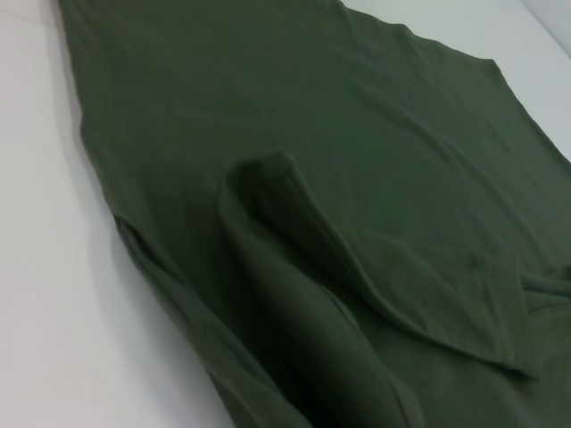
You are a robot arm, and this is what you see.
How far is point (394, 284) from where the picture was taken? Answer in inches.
11.3 in
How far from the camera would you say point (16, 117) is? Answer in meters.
0.230 m
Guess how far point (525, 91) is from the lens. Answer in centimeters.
65.9 cm
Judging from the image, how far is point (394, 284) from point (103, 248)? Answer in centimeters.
15.1 cm
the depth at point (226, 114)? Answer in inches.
12.2 in
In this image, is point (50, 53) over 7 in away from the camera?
yep
